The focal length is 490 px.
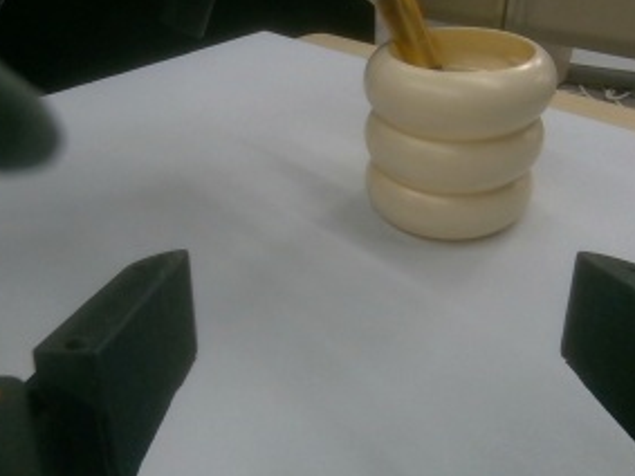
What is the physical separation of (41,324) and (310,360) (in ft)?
0.482

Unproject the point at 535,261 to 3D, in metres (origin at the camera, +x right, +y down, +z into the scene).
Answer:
(0.122, 0.013, 0.270)

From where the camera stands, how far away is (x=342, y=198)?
335 mm

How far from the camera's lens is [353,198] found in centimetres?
33.4

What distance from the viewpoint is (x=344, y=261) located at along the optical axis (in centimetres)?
28.2

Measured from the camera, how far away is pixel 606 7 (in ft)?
4.152

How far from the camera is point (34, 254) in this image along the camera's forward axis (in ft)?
1.016

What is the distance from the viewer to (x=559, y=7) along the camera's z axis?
1.327m

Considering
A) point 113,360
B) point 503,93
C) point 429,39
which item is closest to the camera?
point 113,360

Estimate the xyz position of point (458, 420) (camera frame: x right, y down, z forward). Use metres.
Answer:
(0.058, 0.075, 0.198)

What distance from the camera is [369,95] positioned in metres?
0.267

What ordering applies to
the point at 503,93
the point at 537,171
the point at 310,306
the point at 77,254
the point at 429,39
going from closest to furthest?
the point at 503,93 → the point at 310,306 → the point at 429,39 → the point at 77,254 → the point at 537,171

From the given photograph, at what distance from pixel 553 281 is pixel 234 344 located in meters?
0.170

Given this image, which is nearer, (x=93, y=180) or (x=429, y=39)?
(x=429, y=39)

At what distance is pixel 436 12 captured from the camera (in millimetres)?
1564

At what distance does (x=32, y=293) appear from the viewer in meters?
0.282

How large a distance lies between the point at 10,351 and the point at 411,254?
8.54 inches

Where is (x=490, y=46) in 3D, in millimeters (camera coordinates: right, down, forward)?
(105, -116, 292)

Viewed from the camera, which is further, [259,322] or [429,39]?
[429,39]

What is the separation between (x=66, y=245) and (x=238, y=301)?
132mm

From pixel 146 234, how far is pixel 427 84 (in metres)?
0.197

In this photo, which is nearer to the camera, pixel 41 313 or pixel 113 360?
pixel 113 360

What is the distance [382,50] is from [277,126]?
17.9cm
